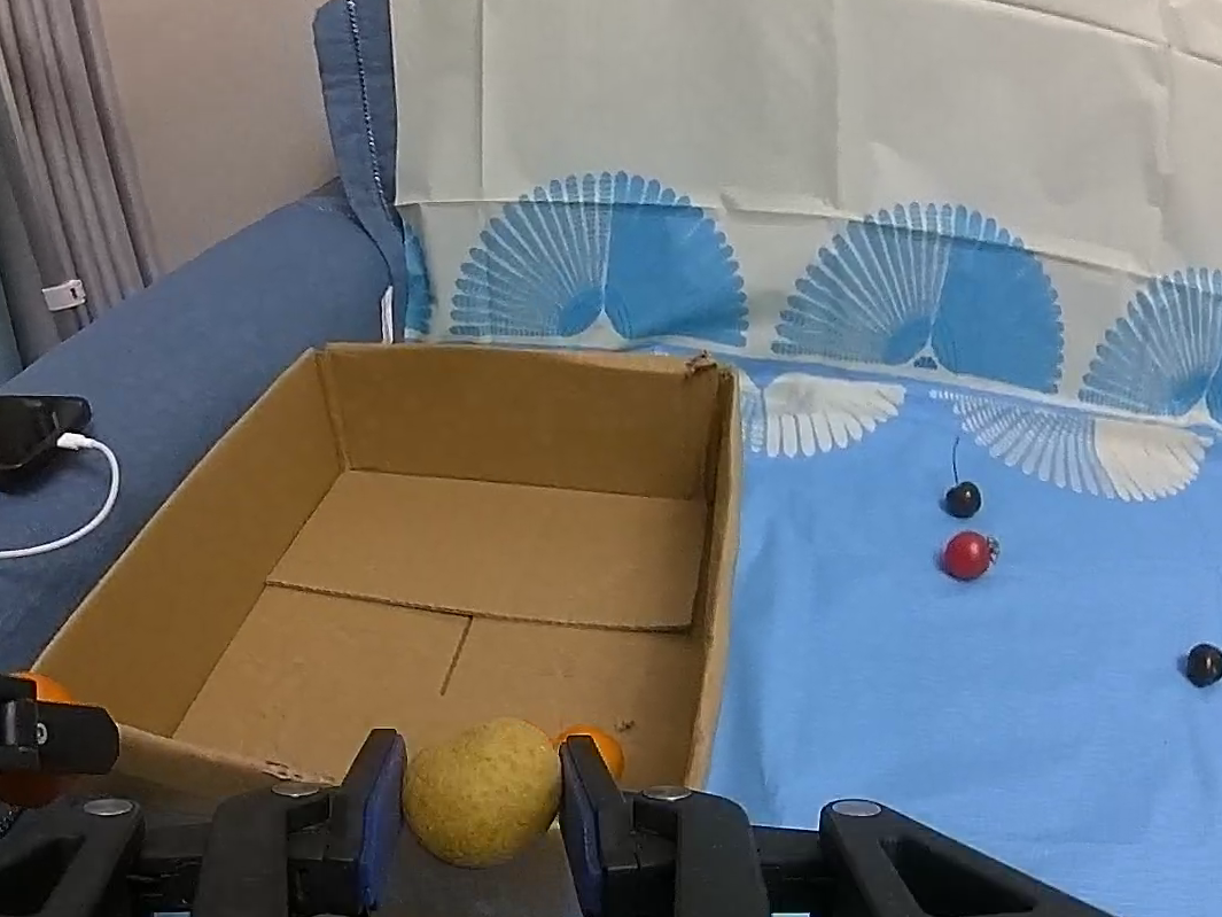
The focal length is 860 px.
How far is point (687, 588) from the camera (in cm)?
49.0
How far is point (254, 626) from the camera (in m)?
0.501
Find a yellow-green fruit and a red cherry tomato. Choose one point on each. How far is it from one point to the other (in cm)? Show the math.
Yellow-green fruit: at (481, 795), depth ≈ 12.1 cm
Red cherry tomato: at (972, 552), depth ≈ 49.2 cm
Offset across the image ≈ 31.7 cm
Depth offset = 49.2 − 12.1 = 37.1 cm
Straight-line distance = √(offset across the image² + depth offset²) = √(31.7² + 37.1²) = 48.8 cm
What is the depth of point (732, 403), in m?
0.461
